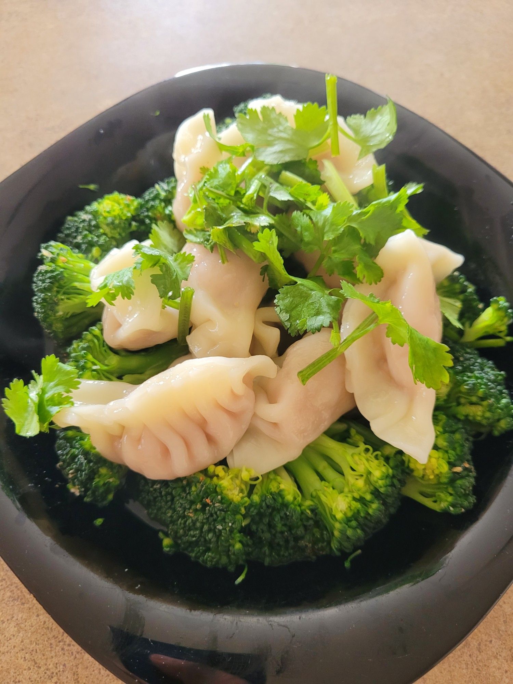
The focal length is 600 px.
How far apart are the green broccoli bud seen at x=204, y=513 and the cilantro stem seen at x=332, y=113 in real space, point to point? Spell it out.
One hundred sixty millimetres

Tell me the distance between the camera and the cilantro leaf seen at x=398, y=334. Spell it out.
Two hundred four millimetres

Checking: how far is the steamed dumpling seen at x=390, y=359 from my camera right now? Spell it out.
Two hundred twenty-seven millimetres

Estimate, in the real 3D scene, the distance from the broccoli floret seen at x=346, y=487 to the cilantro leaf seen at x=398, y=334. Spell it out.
Sixty-one millimetres

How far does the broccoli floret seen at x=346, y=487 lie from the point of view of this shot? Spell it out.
Two hundred twenty-one millimetres

